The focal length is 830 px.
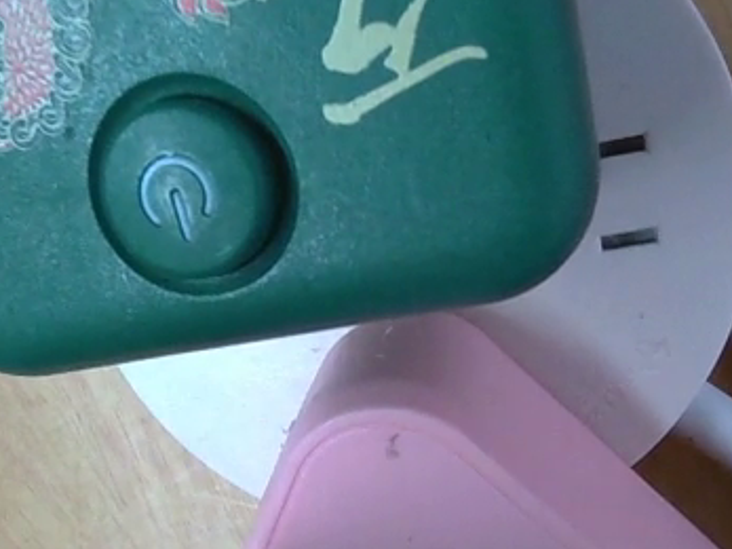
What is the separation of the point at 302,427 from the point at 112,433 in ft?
0.279

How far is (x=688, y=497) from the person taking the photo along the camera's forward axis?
0.144m

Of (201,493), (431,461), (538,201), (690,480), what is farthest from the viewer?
(201,493)

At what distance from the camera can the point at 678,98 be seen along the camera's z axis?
0.354 ft

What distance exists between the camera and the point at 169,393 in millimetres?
132

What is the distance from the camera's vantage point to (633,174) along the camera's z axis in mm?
111

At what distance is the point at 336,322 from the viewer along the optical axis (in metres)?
0.064

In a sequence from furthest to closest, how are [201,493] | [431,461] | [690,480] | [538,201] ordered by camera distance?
[201,493] → [690,480] → [431,461] → [538,201]

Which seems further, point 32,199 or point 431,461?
point 431,461

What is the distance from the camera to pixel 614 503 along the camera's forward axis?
111mm

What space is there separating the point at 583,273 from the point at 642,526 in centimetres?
3.6

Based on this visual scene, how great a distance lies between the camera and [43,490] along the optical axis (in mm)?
179

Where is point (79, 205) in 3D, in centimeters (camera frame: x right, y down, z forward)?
(-2.1, -0.5, 6.3)

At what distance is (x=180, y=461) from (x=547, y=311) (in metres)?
0.090

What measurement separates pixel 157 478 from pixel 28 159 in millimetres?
122

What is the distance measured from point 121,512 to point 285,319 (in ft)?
0.421

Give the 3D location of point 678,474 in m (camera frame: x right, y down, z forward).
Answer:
(0.057, 0.036, 0.145)

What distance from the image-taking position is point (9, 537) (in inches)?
7.13

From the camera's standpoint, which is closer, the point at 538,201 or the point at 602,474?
the point at 538,201

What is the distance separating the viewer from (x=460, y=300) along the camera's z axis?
62mm

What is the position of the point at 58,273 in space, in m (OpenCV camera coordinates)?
(-0.023, 0.000, 0.065)

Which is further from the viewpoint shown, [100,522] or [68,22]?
[100,522]

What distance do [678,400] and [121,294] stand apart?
8.4 centimetres
